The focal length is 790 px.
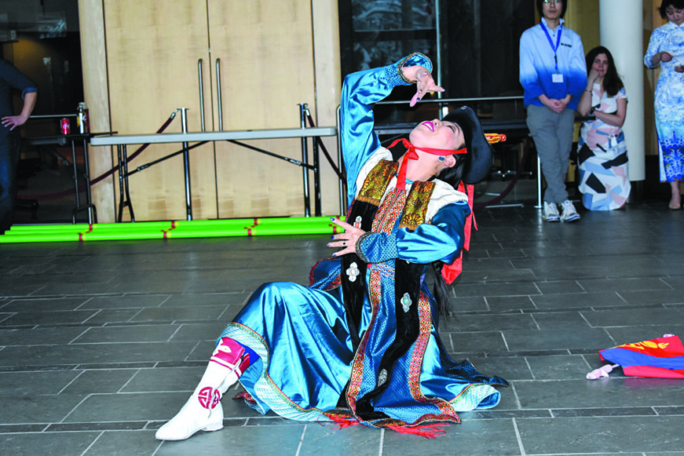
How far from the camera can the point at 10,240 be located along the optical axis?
664 cm

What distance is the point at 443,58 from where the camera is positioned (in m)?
8.55

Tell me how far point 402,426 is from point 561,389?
671 mm

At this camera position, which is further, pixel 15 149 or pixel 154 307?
pixel 15 149

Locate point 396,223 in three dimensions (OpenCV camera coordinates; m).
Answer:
(0.17, -0.01, 2.51)

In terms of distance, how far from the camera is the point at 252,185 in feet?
25.1

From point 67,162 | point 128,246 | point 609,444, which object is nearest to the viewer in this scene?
point 609,444

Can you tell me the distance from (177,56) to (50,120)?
1583mm

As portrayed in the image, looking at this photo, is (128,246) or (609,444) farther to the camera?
(128,246)

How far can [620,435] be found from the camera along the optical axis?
90.7 inches

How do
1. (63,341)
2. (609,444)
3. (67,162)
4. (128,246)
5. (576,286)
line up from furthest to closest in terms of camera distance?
(67,162), (128,246), (576,286), (63,341), (609,444)

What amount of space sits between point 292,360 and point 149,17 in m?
5.82

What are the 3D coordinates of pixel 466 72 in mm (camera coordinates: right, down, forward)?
(1369, -1711, 8750)

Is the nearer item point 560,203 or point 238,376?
point 238,376

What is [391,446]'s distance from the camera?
7.50 ft

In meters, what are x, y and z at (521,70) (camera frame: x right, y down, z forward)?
(1.49, -1.31, 6.59)

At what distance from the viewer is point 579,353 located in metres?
3.11

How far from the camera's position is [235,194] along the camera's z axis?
766 centimetres

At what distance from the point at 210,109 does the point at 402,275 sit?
5399 mm

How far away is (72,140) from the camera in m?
7.04

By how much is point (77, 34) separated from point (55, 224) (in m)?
1.94

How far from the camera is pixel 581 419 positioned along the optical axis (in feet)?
8.02

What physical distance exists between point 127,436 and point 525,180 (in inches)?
345
